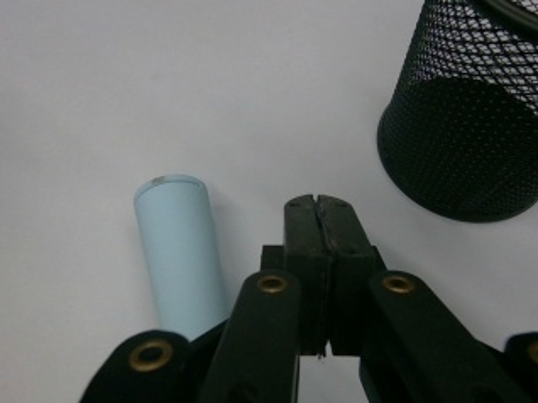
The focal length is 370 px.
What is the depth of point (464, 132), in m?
0.12
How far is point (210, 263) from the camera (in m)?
0.14
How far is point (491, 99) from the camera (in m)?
0.11
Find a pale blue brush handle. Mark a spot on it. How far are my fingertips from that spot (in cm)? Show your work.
Where the fingertips would meet: at (312, 224), depth: about 11.2 cm
Pale blue brush handle: at (175, 224), depth: about 14.0 cm
Forward = object depth - fingertip depth = 14.0 - 11.2 = 2.8 cm
Right of the fingertips: about -5.0 cm
Down from the fingertips: about 0.2 cm
Total distance = sqrt(forward^2 + right^2 + down^2) = sqrt(2.8^2 + (-5.0)^2 + 0.2^2) = 5.7 cm
